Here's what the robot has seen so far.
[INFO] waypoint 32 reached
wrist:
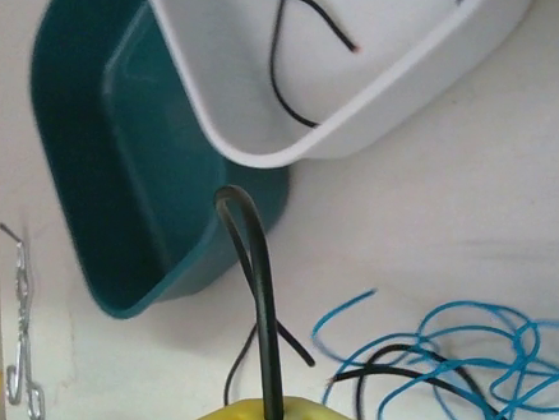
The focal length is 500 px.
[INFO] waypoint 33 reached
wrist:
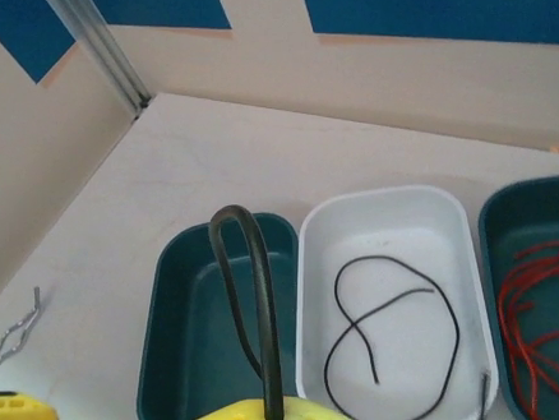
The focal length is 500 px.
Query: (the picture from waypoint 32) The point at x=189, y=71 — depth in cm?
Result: Approximately 25.9cm.
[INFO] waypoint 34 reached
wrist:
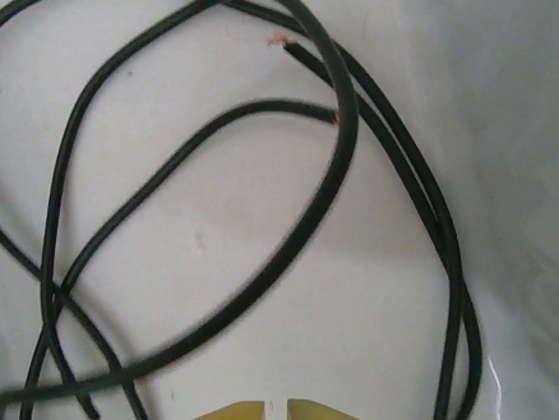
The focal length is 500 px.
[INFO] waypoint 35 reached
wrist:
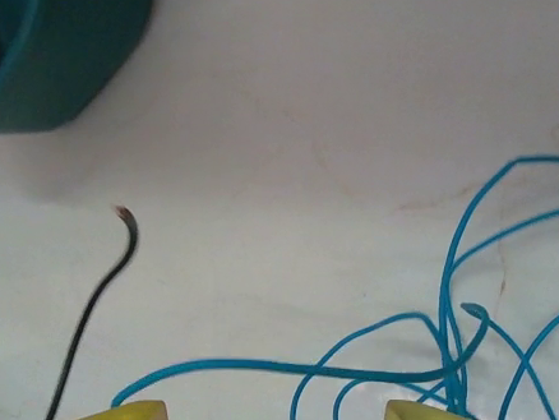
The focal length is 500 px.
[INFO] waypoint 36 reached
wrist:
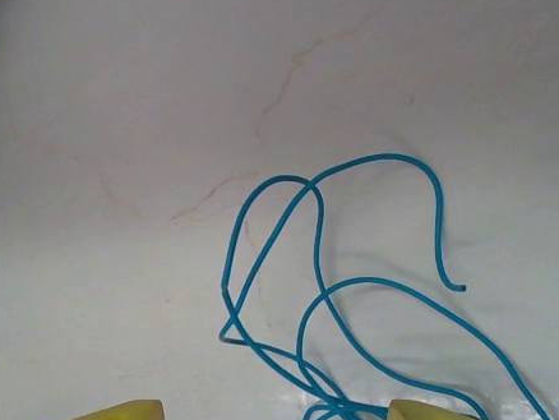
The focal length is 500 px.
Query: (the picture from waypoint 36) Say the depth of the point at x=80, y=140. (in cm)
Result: About 23.0cm from the camera.
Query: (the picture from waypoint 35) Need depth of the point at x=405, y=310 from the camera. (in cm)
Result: 18.7cm from the camera.
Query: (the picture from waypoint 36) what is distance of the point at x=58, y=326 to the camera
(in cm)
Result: Somewhere near 25.8cm.
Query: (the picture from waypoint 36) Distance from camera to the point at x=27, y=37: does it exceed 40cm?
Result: no
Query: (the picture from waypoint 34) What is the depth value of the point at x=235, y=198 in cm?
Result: 13.3cm from the camera.
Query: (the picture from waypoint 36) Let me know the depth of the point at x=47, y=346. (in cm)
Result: Around 26.4cm.
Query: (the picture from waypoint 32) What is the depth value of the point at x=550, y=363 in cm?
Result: It's about 20.6cm away.
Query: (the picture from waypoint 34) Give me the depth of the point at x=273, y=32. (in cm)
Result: Estimated at 12.9cm.
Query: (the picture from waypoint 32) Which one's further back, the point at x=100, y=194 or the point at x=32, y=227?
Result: The point at x=32, y=227 is the farther one.
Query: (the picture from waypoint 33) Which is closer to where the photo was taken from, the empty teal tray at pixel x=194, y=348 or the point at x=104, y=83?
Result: The empty teal tray at pixel x=194, y=348, it seems.
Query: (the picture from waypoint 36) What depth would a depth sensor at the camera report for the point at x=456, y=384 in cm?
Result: I'd say 16.0cm.
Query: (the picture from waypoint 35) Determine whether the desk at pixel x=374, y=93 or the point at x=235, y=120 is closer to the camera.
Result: The desk at pixel x=374, y=93, I think.
